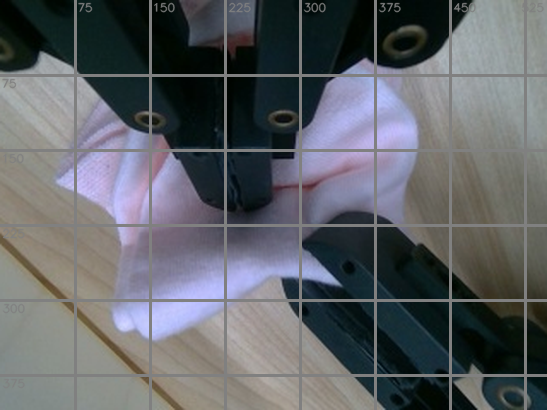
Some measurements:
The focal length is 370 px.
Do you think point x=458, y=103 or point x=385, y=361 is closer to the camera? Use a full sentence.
Of the two, point x=458, y=103 and point x=385, y=361, the one nearest the camera is point x=385, y=361.

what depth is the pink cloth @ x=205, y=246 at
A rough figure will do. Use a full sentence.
The image puts the pink cloth @ x=205, y=246 at a depth of 3in.

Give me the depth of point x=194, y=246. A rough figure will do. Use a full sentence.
From the look of it, point x=194, y=246 is 3in from the camera.

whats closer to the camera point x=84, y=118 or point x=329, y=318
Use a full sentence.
Weighing point x=84, y=118 against point x=329, y=318 for camera distance, the nearer is point x=329, y=318.

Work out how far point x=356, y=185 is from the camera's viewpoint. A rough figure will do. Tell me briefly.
Along the camera's viewing axis, point x=356, y=185 is 4in out.

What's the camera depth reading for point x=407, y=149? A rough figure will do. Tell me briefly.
The image puts point x=407, y=149 at a depth of 4in.

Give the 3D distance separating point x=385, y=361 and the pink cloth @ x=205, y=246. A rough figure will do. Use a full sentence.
A string stretched from point x=385, y=361 to the pink cloth @ x=205, y=246 would measure 2in.

